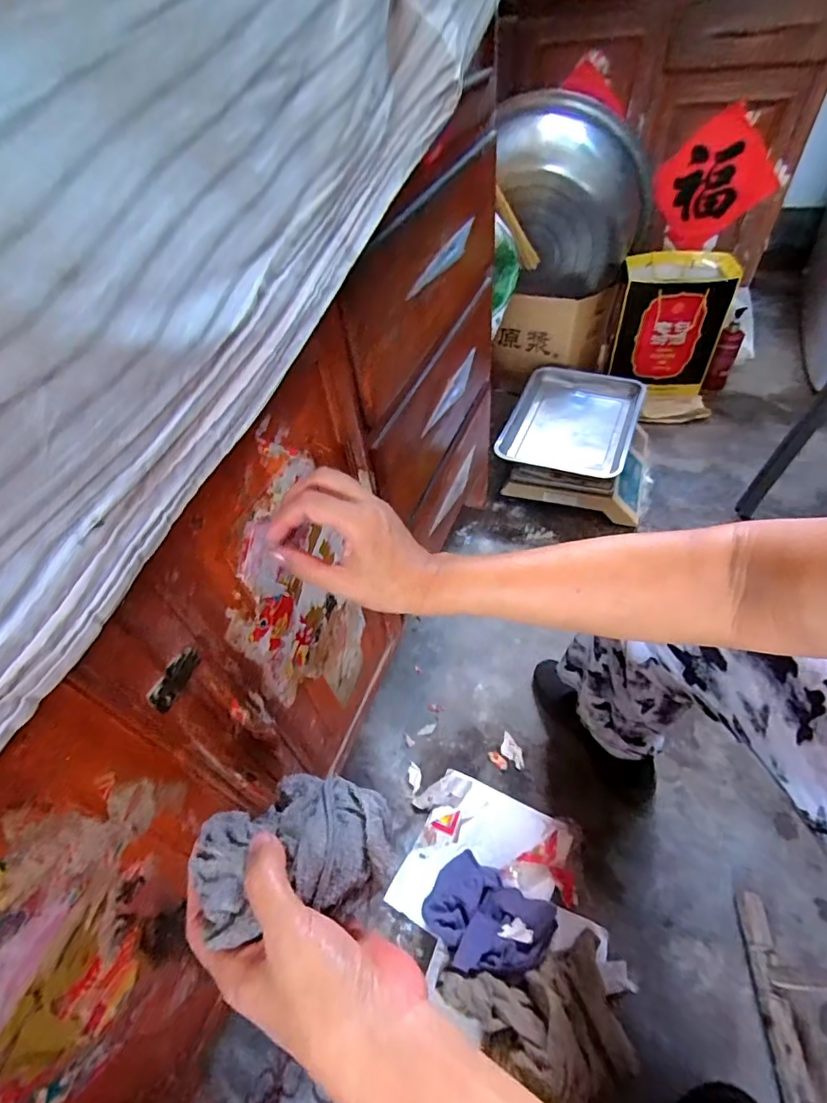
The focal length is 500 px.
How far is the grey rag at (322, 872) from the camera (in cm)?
30.3
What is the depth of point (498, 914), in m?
0.657
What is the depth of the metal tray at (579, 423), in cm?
120.0
